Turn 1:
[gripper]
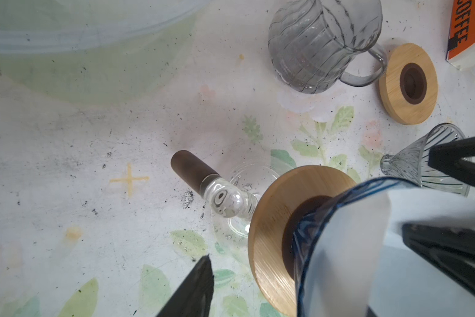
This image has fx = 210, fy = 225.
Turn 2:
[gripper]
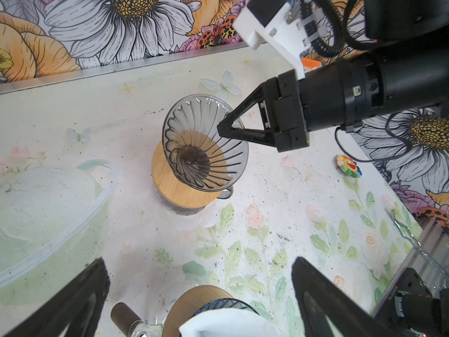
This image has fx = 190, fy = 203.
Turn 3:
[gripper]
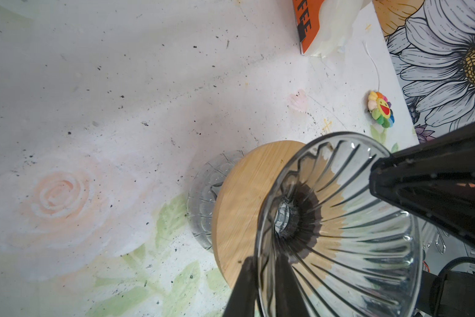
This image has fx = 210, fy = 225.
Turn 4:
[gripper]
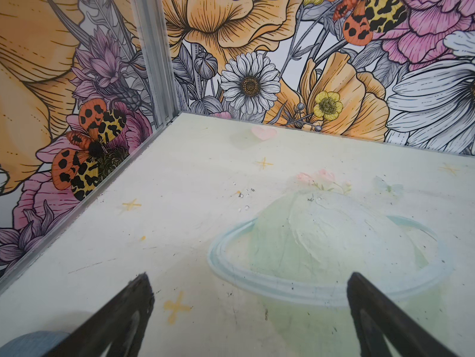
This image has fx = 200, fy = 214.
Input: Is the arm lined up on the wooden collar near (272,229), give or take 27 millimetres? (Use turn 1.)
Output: yes
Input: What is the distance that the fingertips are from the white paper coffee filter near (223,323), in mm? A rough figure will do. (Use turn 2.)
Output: approximately 89 millimetres
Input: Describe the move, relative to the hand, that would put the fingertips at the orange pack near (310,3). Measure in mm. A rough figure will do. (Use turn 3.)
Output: right 64 millimetres / up 130 millimetres / forward 275 millimetres
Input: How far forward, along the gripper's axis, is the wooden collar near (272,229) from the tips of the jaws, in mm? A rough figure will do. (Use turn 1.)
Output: approximately 36 millimetres
